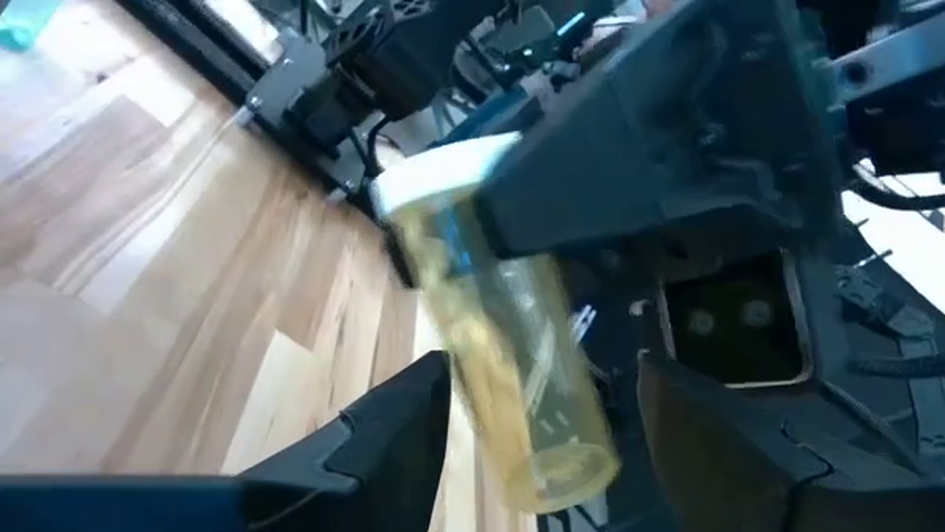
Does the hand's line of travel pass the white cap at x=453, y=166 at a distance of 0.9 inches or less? No
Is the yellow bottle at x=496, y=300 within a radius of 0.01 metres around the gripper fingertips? No
